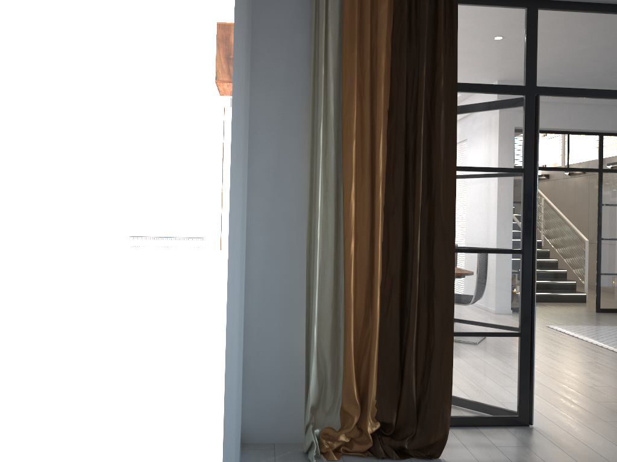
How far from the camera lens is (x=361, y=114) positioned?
300 centimetres

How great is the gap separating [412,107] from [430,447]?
1.89 m

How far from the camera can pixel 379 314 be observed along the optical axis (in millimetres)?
2978

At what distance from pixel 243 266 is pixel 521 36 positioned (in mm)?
2278

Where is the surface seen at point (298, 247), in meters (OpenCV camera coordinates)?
(-0.06, 0.17, 3.04)

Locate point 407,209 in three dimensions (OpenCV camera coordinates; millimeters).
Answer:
(560, -45, 3018)

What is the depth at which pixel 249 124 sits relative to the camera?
3.02 metres

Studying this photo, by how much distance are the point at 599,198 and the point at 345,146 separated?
653 cm

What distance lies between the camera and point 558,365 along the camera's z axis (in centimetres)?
487

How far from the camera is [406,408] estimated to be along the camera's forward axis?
290 cm

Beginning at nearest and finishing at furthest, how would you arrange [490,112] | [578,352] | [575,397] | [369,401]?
[369,401]
[490,112]
[575,397]
[578,352]

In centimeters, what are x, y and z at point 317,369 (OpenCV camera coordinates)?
(5, 84, 293)

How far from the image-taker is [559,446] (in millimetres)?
3072

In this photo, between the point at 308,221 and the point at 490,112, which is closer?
the point at 308,221

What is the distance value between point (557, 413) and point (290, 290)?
208 cm

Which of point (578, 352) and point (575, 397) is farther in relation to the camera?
point (578, 352)

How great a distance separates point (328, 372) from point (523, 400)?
1.33m

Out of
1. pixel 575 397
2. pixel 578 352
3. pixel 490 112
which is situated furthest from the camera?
pixel 578 352

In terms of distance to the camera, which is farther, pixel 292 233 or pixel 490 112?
pixel 490 112

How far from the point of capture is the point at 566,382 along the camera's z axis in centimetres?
434

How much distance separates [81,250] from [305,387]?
1801cm

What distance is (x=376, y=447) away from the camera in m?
2.86

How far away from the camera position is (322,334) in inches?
117
